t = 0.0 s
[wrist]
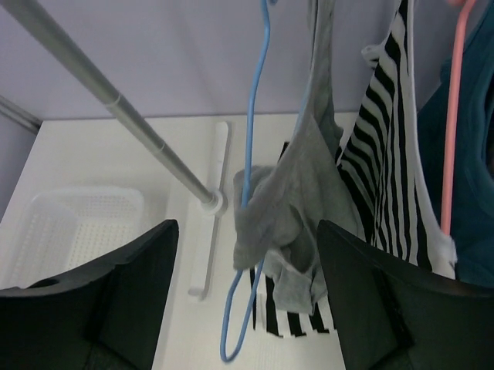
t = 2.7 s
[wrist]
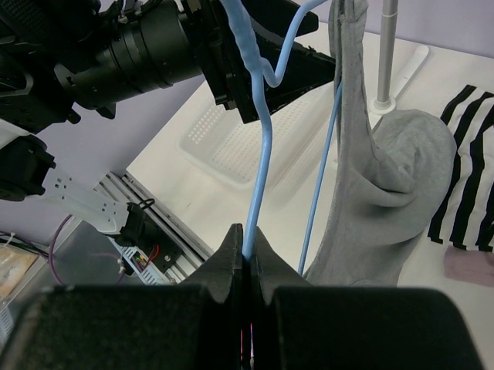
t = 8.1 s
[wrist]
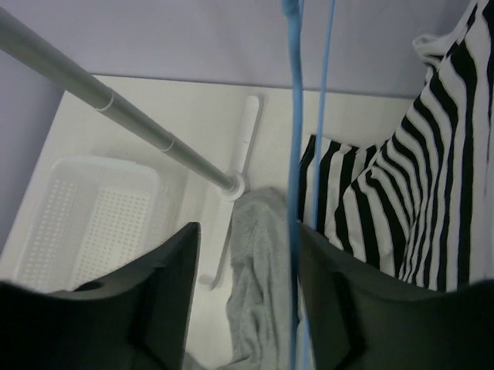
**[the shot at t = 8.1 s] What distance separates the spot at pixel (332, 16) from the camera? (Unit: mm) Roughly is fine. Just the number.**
380

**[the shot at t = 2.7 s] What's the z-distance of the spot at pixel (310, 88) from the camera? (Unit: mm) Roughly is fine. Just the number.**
236

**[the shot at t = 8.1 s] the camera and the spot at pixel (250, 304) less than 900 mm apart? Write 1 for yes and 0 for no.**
1

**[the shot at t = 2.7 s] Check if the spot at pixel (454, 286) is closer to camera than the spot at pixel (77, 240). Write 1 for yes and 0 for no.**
1

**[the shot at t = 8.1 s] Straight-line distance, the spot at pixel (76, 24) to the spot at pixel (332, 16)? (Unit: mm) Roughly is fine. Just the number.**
462

